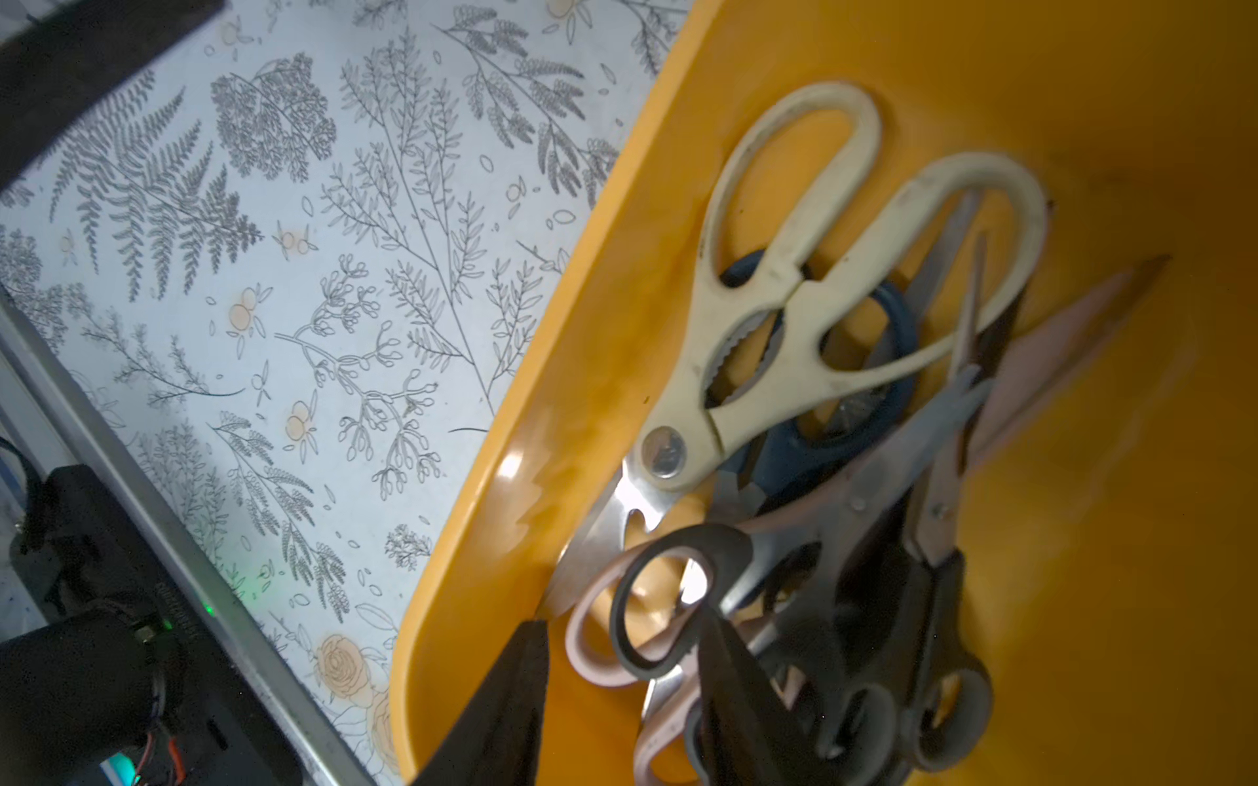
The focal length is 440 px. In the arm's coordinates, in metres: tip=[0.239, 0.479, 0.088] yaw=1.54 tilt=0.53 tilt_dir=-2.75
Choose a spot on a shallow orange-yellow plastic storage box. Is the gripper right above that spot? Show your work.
Shallow orange-yellow plastic storage box: at (1107, 517)
Spot straight below the gripper: (654, 578)
Gap right in the image ≈ 0.125 m
Gap up in the image ≈ 0.020 m
Image right, in the arm's axes = (cos(yaw), sin(yaw)) = (cos(1.54), sin(1.54)) = (0.031, 1.000)
Image up, in the arm's axes = (-sin(yaw), cos(yaw)) = (-1.000, 0.031)
Move = gap right × image right + gap up × image up = 0.125 × (0.031, 1.000) + 0.020 × (-1.000, 0.031) = (-0.016, 0.126) m
New position = tip + move = (0.239, 0.479) + (-0.016, 0.126) = (0.223, 0.605) m
Distance to move = √((-0.016)² + 0.126²) = 0.127 m
Lined up (within 0.02 m)? 0.127 ≥ 0.02, so no
